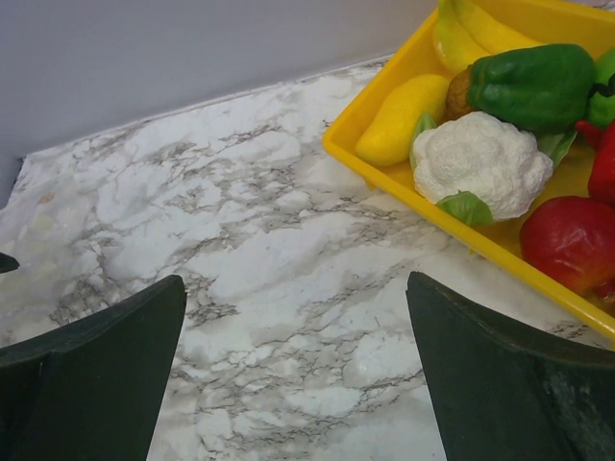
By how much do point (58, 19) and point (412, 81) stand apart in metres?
0.458

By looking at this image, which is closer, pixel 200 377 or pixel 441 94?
pixel 441 94

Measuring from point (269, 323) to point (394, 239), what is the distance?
16.2 cm

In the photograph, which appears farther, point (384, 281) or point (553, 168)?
point (384, 281)

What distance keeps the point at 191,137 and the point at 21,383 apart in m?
0.557

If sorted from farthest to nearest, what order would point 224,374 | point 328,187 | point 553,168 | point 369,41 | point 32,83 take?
point 32,83, point 369,41, point 328,187, point 224,374, point 553,168

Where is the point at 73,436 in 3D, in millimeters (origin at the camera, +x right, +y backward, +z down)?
(-50, -79, 43)

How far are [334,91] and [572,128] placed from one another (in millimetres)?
284

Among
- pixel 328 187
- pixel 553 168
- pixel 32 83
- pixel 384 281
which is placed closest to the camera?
pixel 553 168

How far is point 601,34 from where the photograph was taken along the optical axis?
1.105ft

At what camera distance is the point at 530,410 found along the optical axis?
65 mm

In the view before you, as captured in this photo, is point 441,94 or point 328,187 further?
point 328,187

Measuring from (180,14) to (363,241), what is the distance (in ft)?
1.193

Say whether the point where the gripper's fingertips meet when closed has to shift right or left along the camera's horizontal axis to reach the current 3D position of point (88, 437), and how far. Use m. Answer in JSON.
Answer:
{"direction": "left", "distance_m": 0.044}

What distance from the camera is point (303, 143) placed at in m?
0.490

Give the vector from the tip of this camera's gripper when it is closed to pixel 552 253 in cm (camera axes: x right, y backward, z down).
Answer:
(18.2, -12.3, -0.5)

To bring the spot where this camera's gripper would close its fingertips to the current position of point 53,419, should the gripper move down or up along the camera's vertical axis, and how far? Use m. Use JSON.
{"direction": "down", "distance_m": 0.017}

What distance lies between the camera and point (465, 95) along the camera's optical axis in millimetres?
354

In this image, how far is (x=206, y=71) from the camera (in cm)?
55.1

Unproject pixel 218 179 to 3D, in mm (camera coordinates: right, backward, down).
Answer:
(-127, -523, -74)

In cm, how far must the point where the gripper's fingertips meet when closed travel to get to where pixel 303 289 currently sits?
26.6

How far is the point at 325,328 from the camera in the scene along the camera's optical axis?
38.5 cm

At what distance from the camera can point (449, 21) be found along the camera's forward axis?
1.264 ft

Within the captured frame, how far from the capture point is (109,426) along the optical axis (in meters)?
0.093

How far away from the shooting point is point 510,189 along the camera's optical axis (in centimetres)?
29.0

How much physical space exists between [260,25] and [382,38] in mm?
157

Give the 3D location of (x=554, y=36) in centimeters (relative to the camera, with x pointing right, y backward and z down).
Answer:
(24.1, -36.6, -19.3)
